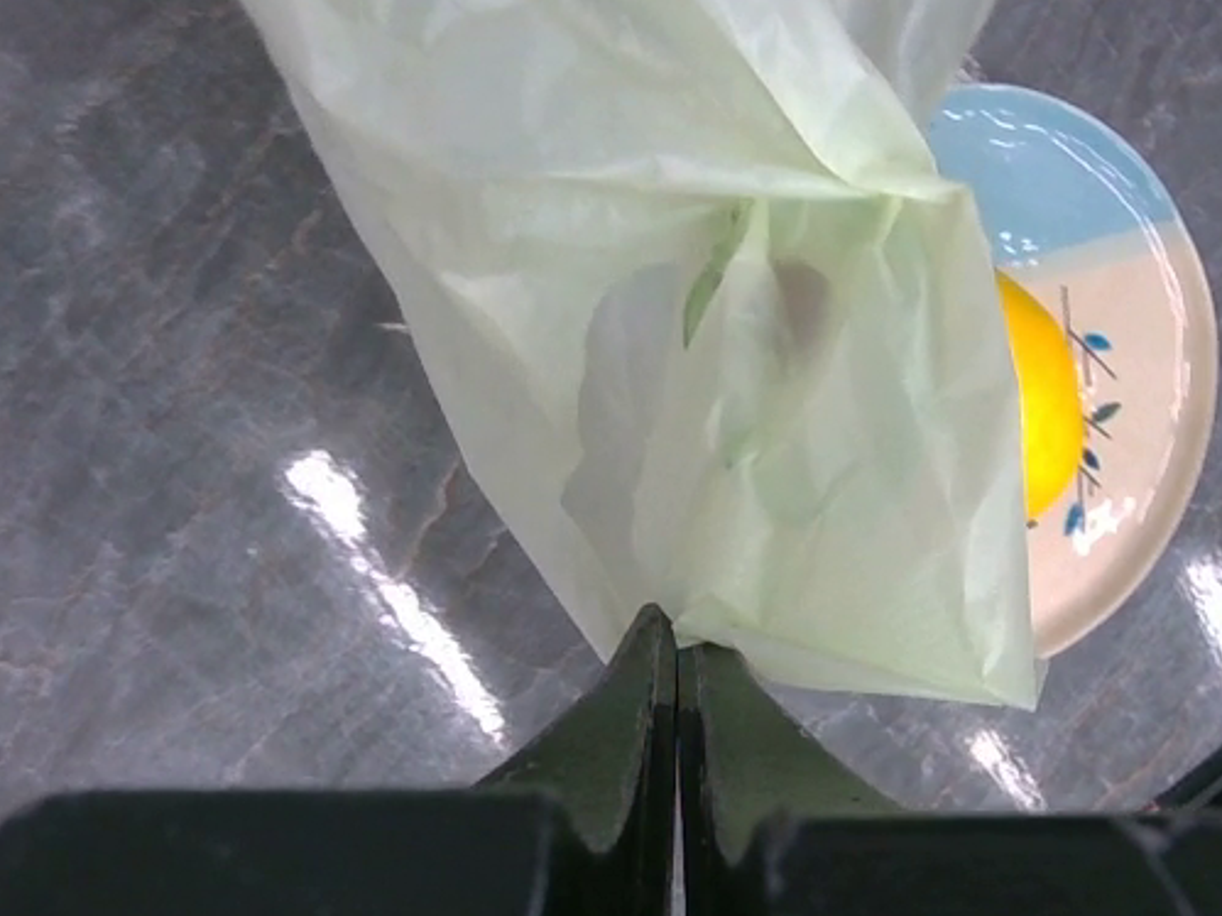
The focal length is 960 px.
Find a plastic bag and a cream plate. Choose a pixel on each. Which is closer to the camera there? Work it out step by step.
Plastic bag: pixel (623, 153), depth: about 14.5 cm
Cream plate: pixel (1081, 221), depth: about 33.7 cm
Depths: 14.5 < 33.7
Answer: plastic bag
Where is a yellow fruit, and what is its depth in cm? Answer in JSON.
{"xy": [1044, 356], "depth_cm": 27.5}
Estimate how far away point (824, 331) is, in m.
0.131
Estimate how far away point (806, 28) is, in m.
0.135
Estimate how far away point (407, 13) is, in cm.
14.8
